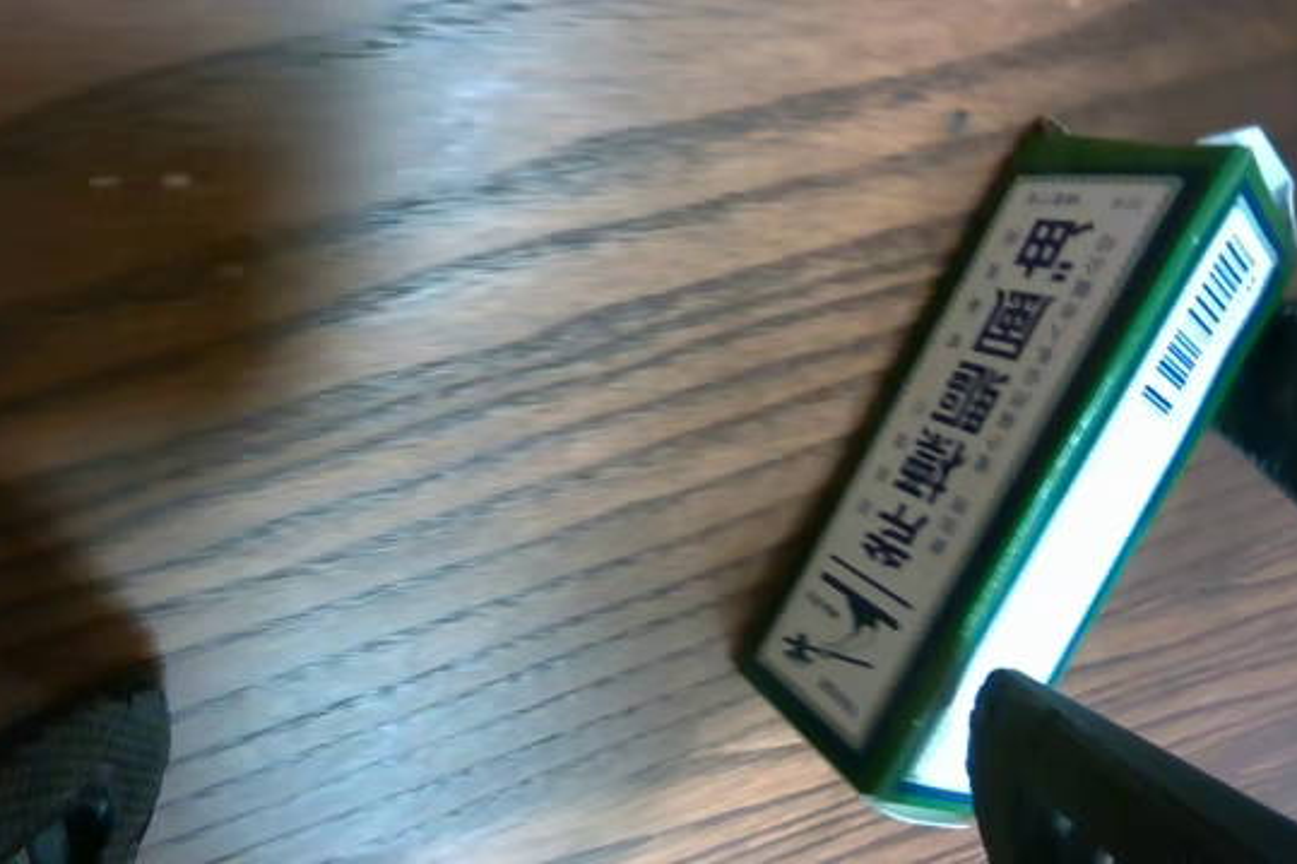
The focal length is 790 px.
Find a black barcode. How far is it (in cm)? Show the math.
Location: (1233, 265)
Edge pixels: (1152, 408), (1242, 248)
Size in pixels = √((1242 - 1152)² + (408 - 248)²) = 184 px
True size ≈ 2.3 cm
Depth = focal length · true size / size in pixels = 790 · 2.3 / 184 = 9.9 cm
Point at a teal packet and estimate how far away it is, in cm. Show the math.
Location: (1120, 270)
Edge pixels: (831, 760), (1193, 147)
Size in pixels = √((1193 - 831)² + (760 - 147)²) = 712 px
True size ≈ 9.5 cm
Depth = focal length · true size / size in pixels = 790 · 9.5 / 712 = 10.5 cm
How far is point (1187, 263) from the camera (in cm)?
9.8
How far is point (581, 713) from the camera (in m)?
0.122
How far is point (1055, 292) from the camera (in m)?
0.108
